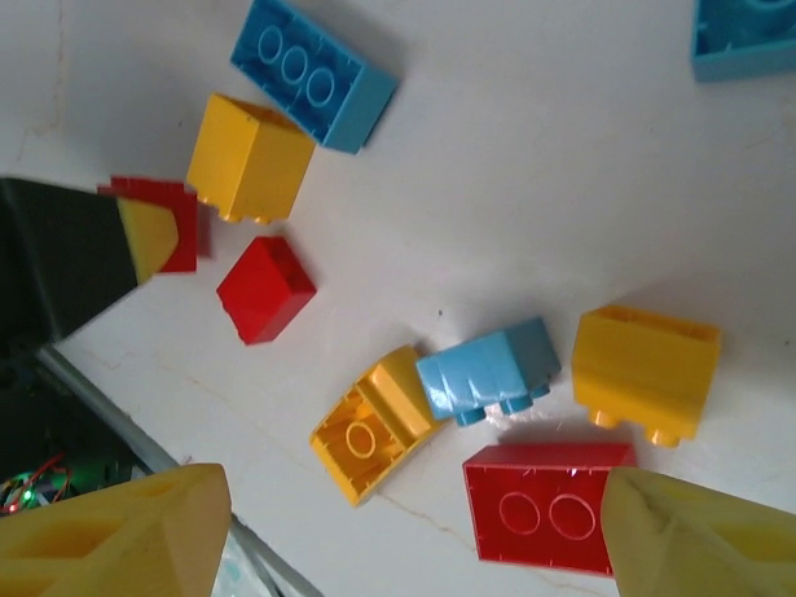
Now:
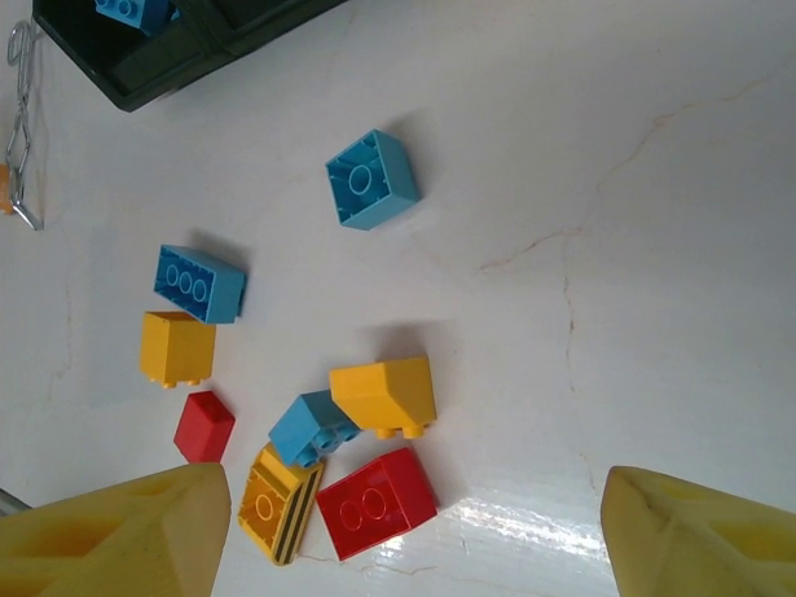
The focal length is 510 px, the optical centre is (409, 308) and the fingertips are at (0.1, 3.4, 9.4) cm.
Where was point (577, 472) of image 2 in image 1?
out of view
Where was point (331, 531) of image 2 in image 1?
[478, 519]
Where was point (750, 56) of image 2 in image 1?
out of view
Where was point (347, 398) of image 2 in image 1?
[596, 368]
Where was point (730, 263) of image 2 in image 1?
out of view
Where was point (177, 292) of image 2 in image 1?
[275, 76]
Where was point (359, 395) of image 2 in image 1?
[623, 373]
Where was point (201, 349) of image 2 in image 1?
[287, 175]
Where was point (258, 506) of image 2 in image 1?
[349, 435]
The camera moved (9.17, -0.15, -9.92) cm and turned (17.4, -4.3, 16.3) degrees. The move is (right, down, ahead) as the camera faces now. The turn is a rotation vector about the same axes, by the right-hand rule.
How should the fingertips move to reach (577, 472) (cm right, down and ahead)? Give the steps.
In image 1: out of view, so can't triangulate
Depth by eye ≈ 18.7 cm
Right of the camera = (x - centre x) · depth / focal length = (577 - 409) · 18.7 / 510 = 6.2 cm
Down from the camera = (y - centre y) · depth / focal length = (472 - 308) · 18.7 / 510 = 6.0 cm
Offset = (right, down, depth) - fingertips = (6.2, 6.0, 18.7) - (0.1, 3.4, 9.4) = (6.1, 2.6, 9.3) cm
If I closed now, would that point be between the fingertips? no
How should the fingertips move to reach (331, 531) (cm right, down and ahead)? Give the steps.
In image 1: (478, 519)
Lens distortion: small
With the camera's turn undone = (478, 519) rotated by (-17.4, 4.3, -16.3) degrees = (629, 695)
Parallax in x = 629 - 331 = 298 px
Pixels from centre = 629 - 409 = 220 px
Depth = (focal length · move right - pixels from centre · move ahead) / parallax = (510 · 9.17 - 220 · (-9.92)) / 298 = (4676.7 - (-2182.4)) / 298 = 6859.1 / 298 = 23.0 cm
Right of the camera = (x - centre x) · depth / focal length = (331 - 409) · 23.0 / 510 = -3.5 cm
Down from the camera = (y - centre y) · depth / focal length = (531 - 308) · 23.0 / 510 = 10.1 cm
Offset = (right, down, depth) - fingertips = (-3.5, 10.1, 23.0) - (0.1, 3.4, 9.4) = (-3.6, 6.7, 13.6) cm
If I closed now, would that point be between the fingertips? no
